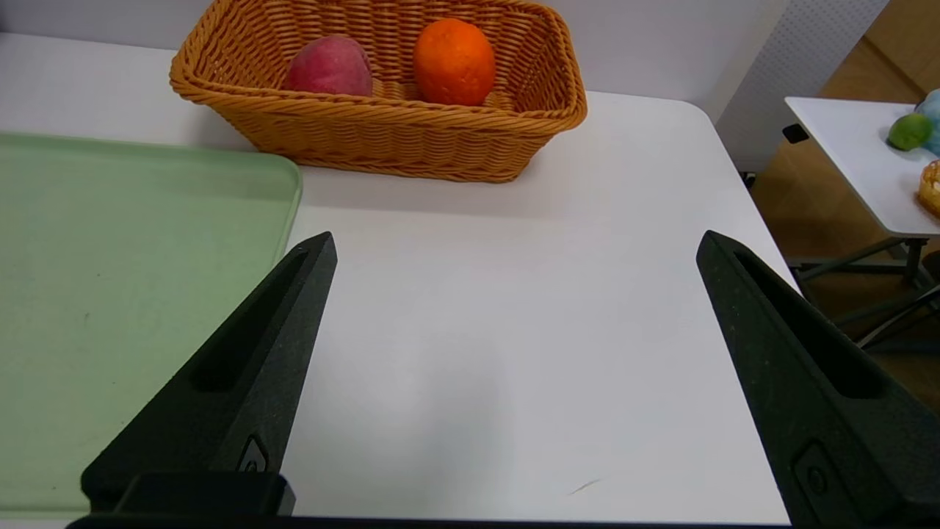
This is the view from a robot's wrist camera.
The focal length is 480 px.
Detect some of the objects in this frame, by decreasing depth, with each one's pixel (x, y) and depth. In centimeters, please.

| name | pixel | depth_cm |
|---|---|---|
| green lime | [910, 131] | 96.3 |
| white side table | [886, 179] | 92.3 |
| orange fruit | [454, 62] | 39.4 |
| brown wicker basket | [236, 59] | 39.2 |
| red peach | [331, 64] | 35.6 |
| white side table | [548, 343] | 32.2 |
| green tray | [120, 260] | 32.2 |

